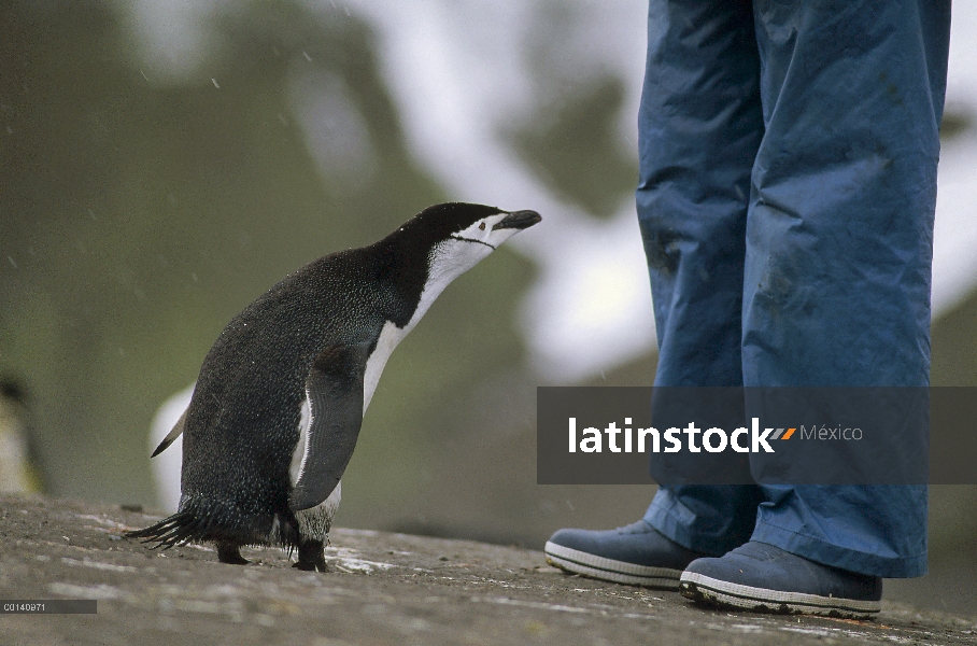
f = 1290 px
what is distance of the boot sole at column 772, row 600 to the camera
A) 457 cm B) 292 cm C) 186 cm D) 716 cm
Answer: C
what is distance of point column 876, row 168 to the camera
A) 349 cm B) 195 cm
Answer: B
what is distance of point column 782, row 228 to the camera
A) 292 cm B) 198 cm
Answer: B
